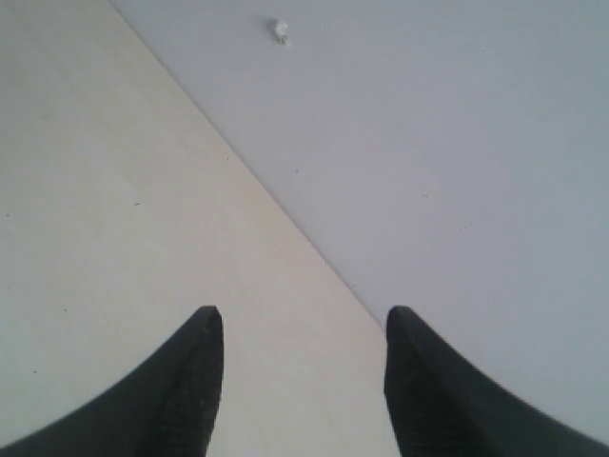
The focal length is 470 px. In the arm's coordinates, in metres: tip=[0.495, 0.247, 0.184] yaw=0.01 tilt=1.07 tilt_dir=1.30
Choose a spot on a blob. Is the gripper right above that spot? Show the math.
Blob: at (280, 30)
Where the gripper would land: below the picture
Error right in the picture ~ 0.031 m
Error up in the picture ~ 0.295 m
Picture right, in the arm's axes = (cos(yaw), sin(yaw)) = (cos(0.01), sin(0.01)) = (1.000, 0.010)
Picture up, in the arm's axes = (-sin(yaw), cos(yaw)) = (-0.010, 1.000)
Move = error right * picture right + error up * picture up = 0.031 * (1.000, 0.010) + 0.295 * (-0.010, 1.000) = (0.028, 0.295) m
New position = tip + move = (0.495, 0.247) + (0.028, 0.295) = (0.523, 0.542) m
Length of the move = sqrt(0.028**2 + 0.295**2) = 0.296 m
Lined up (within 0.02 m)? 0.296 >= 0.02, so no
